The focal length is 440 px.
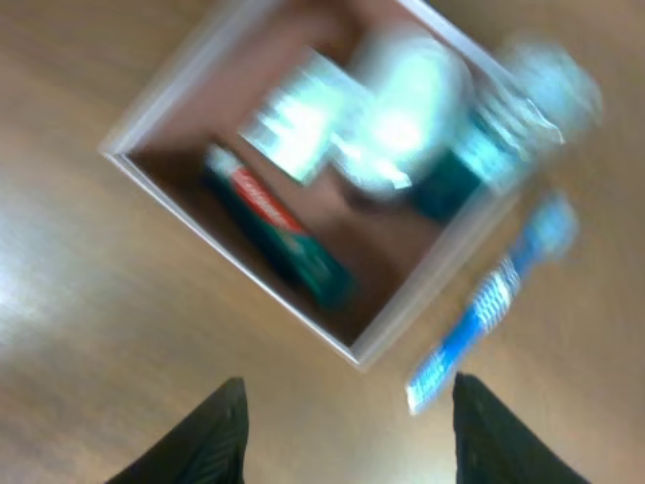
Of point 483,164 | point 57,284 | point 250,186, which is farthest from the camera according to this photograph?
point 57,284

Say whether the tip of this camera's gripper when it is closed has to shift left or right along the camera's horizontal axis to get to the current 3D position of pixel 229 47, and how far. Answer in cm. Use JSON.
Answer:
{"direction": "left", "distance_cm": 6.0}

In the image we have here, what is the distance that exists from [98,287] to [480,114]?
30.3 cm

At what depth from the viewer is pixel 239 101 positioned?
325 millimetres

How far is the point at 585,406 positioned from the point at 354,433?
18.0 centimetres

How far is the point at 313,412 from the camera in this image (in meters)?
0.334

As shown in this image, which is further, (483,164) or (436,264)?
(436,264)

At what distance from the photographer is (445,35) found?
26.8 centimetres

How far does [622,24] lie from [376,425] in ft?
1.254

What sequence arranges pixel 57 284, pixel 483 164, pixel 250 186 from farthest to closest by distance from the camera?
pixel 57 284 → pixel 250 186 → pixel 483 164

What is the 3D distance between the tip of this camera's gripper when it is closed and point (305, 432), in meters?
0.263

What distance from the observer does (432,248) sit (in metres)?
0.338

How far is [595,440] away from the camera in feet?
1.063

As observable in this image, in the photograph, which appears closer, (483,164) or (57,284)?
(483,164)

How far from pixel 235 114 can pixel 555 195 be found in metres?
0.260

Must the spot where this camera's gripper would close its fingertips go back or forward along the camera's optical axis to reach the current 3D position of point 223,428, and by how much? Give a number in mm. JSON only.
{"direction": "back", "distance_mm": 17}

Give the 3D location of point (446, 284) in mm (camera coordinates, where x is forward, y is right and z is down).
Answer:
(337, 97, 33)

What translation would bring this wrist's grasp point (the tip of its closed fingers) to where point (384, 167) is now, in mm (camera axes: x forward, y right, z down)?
(141, 30, -75)

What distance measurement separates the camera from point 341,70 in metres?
0.324

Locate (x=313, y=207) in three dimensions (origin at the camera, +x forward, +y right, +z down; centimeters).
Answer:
(34.3, -0.6, -2.7)

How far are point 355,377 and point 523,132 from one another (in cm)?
22.1

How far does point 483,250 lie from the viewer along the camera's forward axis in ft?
1.110

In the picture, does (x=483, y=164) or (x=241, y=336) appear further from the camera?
(x=241, y=336)

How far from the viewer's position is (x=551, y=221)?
1.107 feet

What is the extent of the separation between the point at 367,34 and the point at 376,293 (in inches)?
8.07

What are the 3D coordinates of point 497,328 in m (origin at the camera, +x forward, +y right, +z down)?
(0.333, 0.136, 0.067)

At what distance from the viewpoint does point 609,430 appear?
1.064ft
